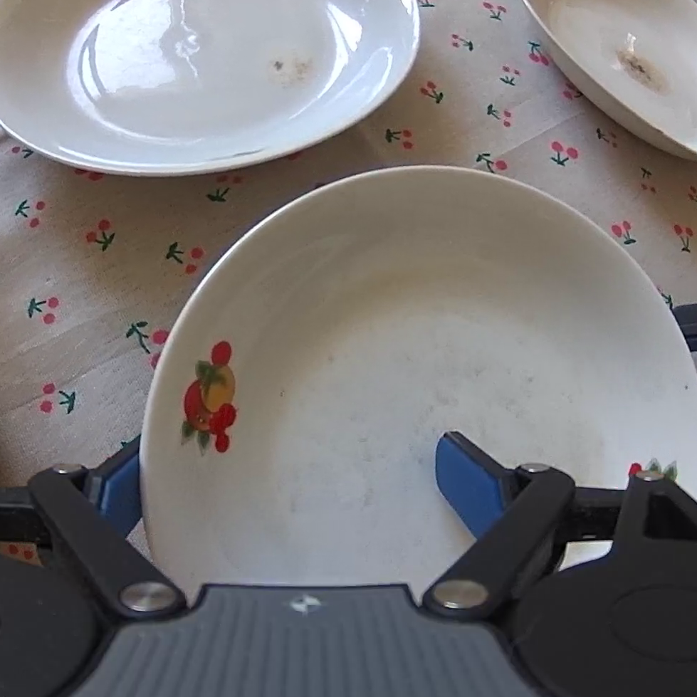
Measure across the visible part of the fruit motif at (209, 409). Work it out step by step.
Real size ≈ 2.6 cm
Edges: (208, 445), (211, 348)
Apparent size = √((211 − 208)² + (445 − 348)²) = 97 px
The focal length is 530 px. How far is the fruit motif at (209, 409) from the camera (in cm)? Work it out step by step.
Depth = focal length × real size ÷ apparent size = 530 × 2.6 ÷ 97 = 14.2 cm
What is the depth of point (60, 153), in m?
0.154
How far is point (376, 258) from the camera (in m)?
0.160
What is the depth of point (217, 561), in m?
0.132
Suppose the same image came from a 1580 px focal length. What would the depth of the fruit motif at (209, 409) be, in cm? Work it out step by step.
Depth = focal length × real size ÷ apparent size = 1580 × 2.6 ÷ 97 = 42.4 cm
